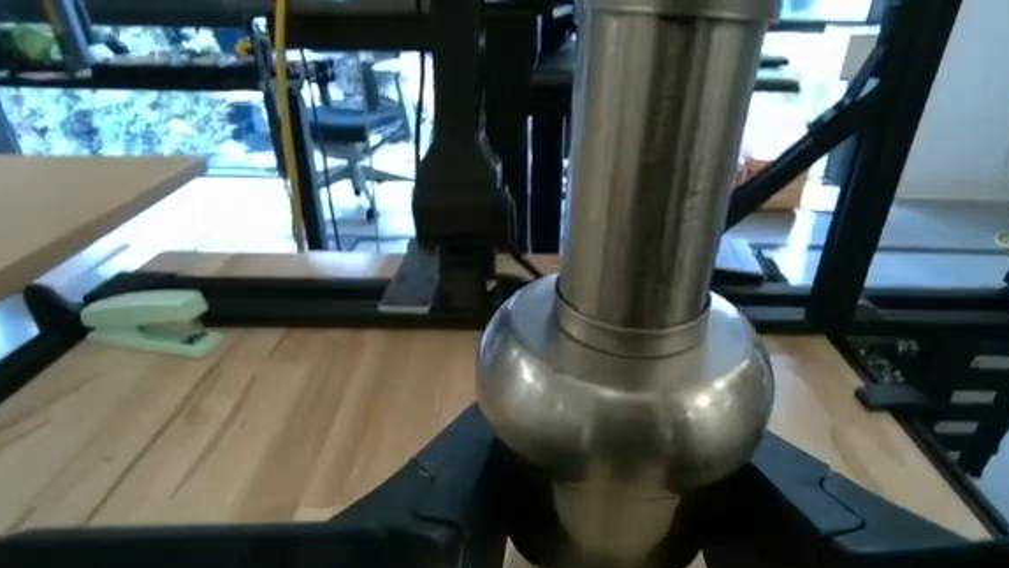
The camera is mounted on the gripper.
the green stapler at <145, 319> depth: 53.2 cm.
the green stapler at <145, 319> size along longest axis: 10.4 cm.
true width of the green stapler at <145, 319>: 5.7 cm.
